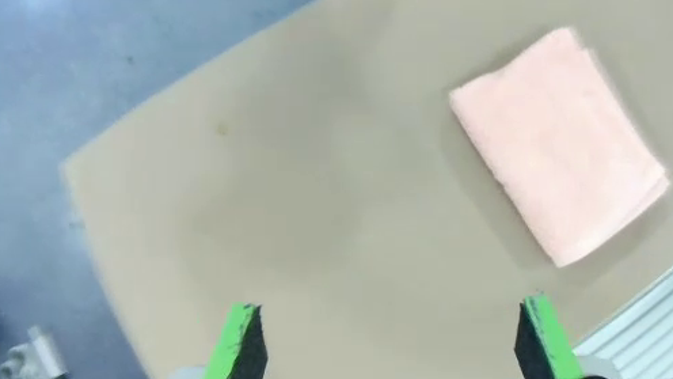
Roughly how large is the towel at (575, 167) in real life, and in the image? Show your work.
Real span: about 25.2 cm
Opposite edges: (510, 62), (616, 233)
Apparent span = sqrt((616 - 510)^2 + (233 - 62)^2) = 201 px
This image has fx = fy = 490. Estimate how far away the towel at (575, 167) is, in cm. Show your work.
Depth = focal length * real span / apparent span = 490 * 25.2 / 201 = 61.4 cm
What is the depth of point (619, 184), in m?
0.582
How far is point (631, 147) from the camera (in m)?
0.597
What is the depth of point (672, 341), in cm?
75.0
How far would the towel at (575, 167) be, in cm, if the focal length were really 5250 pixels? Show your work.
Depth = focal length * real span / apparent span = 5250 * 25.2 / 201 = 658.2 cm
